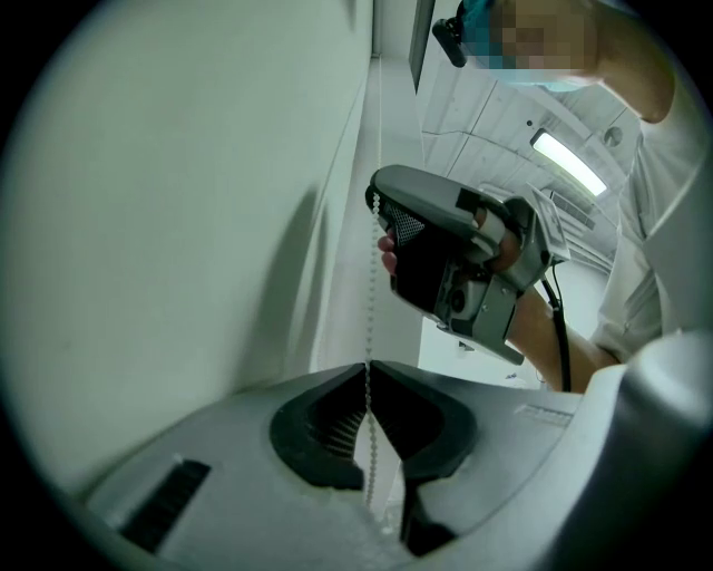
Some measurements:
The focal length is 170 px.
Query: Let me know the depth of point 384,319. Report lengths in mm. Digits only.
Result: 223
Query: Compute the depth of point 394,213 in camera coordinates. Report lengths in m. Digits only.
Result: 0.13
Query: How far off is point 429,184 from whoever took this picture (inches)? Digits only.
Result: 4
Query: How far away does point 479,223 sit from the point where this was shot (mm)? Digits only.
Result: 93
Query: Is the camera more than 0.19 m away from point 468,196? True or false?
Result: False.
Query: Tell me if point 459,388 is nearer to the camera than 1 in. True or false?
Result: False.
